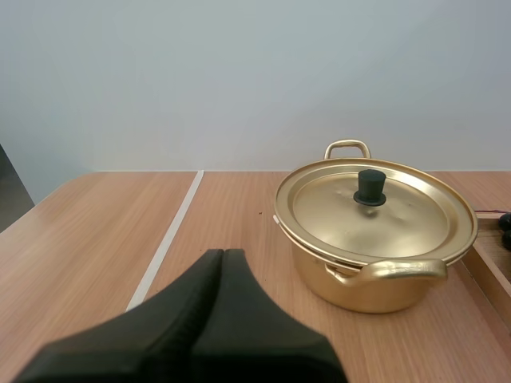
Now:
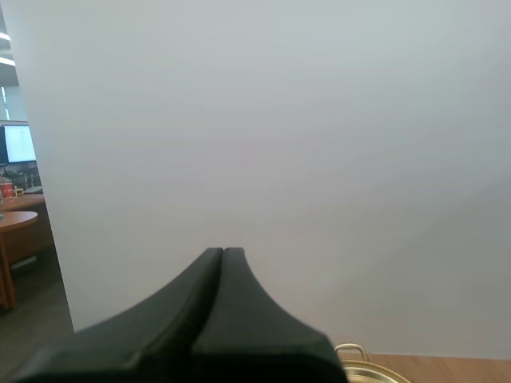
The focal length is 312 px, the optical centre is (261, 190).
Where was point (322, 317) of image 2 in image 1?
[313, 123]
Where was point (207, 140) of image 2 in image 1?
out of view
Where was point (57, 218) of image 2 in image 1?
out of view
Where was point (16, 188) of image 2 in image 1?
out of view
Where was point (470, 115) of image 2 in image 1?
out of view
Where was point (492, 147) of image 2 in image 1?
out of view
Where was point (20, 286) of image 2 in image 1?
out of view
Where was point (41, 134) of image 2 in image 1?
out of view
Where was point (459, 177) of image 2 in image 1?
out of view
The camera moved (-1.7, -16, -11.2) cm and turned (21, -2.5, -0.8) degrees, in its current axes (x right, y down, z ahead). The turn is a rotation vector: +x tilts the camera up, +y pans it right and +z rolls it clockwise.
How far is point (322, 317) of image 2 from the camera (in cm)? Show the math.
Match in image 1: (313, 123)
Lens distortion: small
Without the rotation = (313, 123) rotated by (-21, 2.5, 0.8) degrees = (327, 240)
Shift in y = 240 − 317 = -77 px
Pixels from centre = 240 − 190 = 50 px
Depth = (focal length × move down − pixels from centre × move ahead) / shift = (312 × (-16) − 50 × (-11.2)) / (-77) = (-4992 − (-560)) / (-77) = -4432 / (-77) = 57.6 cm
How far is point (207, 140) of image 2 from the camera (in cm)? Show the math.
Match in image 1: out of view, so can't triangulate
Depth by eye ≈ 52.7 cm
